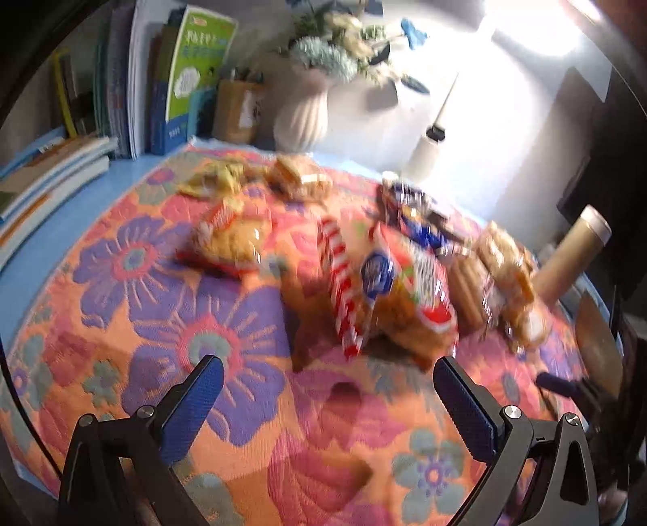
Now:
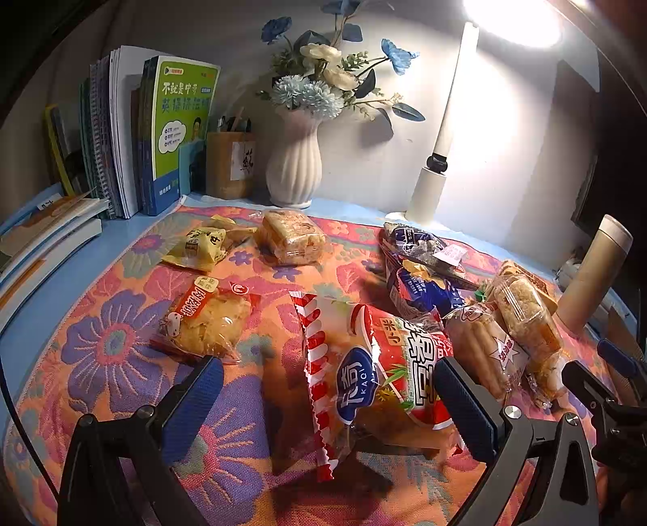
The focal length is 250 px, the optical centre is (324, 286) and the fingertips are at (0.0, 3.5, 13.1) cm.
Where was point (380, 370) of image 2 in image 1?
[396, 265]
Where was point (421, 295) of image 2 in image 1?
[418, 234]
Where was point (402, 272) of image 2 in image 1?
[401, 215]
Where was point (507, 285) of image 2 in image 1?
[490, 238]
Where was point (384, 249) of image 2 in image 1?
[383, 198]
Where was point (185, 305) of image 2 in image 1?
[215, 218]
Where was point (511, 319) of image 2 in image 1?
[493, 264]
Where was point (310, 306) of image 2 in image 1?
[331, 224]
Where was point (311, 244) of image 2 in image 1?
[320, 186]
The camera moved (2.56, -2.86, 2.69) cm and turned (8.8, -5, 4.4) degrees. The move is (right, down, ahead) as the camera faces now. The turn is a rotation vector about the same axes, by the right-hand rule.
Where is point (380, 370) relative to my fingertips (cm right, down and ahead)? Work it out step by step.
Same point in image 1: (396, 265)
Lens distortion: small
With the camera's turn undone = (396, 265) rotated by (-8.8, 5, -4.4) degrees = (420, 297)
Parallax in y = 297 − 370 = -73 px
Pixels from centre = 297 − 286 = 11 px
Depth = (focal length × move down − pixels from centre × move ahead) / parallax = (250 × (-2.86) − 11 × 2.69) / (-73) = (-715 − 29.59) / (-73) = -744.59 / (-73) = 10.2 cm
Right of the camera ≈ 2.4 cm
Down from the camera ≈ 3.6 cm
From the fingertips = (right, down, depth) − fingertips = (2.4, 3.6, 10.2) − (0.0, 3.5, 13.1) = (2.4, 0.1, -2.9) cm
Would closing now pinch that exact spot? maybe
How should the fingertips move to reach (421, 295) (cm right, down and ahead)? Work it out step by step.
Same point in image 1: (418, 234)
Lens distortion: too large to triangulate
Depth ≈ 17.6 cm
Right of the camera ≈ 7.2 cm
Down from the camera ≈ 0.6 cm
From the fingertips = (right, down, depth) − fingertips = (7.2, 0.6, 17.6) − (0.0, 3.5, 13.1) = (7.2, -2.9, 4.5) cm
Would closing now pinch that exact spot? no
